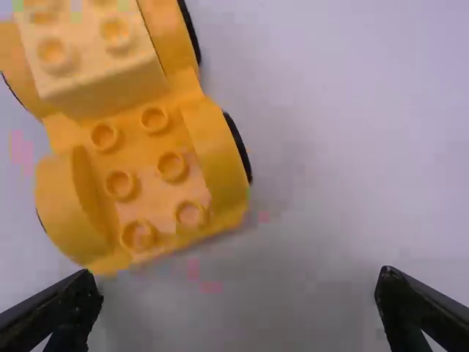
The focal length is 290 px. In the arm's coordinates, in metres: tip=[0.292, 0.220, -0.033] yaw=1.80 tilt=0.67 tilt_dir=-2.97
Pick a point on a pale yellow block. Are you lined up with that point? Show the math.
Pale yellow block: at (93, 61)
Where the gripper would land, going straight down: (236, 281)
Gap right in the image ≈ -0.039 m
Gap up in the image ≈ 0.059 m
Image right, in the arm's axes = (cos(yaw), sin(yaw)) = (cos(1.80), sin(1.80)) = (-0.227, 0.974)
Image up, in the arm's axes = (-sin(yaw), cos(yaw)) = (-0.974, -0.227)
Move = gap right × image right + gap up × image up = -0.039 × (-0.227, 0.974) + 0.059 × (-0.974, -0.227) = (-0.049, -0.051) m
Goal = tip + move = (0.292, 0.220) + (-0.049, -0.051) = (0.243, 0.169) m
Length of the move = √((-0.049)² + (-0.051)²) = 0.071 m
Lined up (within 0.02 m)? 0.071 ≥ 0.02, so no
